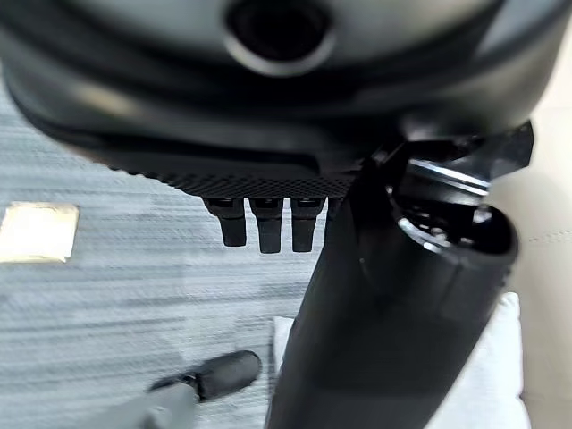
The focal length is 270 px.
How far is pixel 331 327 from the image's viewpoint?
0.07 m

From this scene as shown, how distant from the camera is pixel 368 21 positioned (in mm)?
43

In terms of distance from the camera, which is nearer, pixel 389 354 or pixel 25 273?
pixel 389 354

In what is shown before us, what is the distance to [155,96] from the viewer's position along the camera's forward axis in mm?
51

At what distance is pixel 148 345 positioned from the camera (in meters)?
0.54

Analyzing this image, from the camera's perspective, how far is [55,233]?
1.830 feet

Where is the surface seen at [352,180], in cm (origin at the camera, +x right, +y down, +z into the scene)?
(1.5, -1.2, 7.4)

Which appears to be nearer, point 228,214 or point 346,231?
point 346,231

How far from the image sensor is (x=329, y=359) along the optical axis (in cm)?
6.6

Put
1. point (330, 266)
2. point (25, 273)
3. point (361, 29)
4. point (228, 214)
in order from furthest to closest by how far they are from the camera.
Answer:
point (25, 273)
point (228, 214)
point (330, 266)
point (361, 29)

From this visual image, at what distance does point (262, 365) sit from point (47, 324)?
423 millimetres

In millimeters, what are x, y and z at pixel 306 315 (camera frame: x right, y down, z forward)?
(2, 25, 74)

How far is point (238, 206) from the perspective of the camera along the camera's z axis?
0.12m

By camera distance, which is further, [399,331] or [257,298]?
[257,298]

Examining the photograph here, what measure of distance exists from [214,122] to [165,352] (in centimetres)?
61.6

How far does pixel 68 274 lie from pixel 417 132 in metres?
0.70

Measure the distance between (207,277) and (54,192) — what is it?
1.215 feet

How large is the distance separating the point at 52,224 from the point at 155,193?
0.679ft

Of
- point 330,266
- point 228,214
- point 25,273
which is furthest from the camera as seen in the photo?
point 25,273

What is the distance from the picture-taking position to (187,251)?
595 millimetres

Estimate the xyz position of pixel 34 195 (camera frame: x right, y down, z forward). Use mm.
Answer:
(-555, -62, 564)

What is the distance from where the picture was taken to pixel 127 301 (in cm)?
55.3
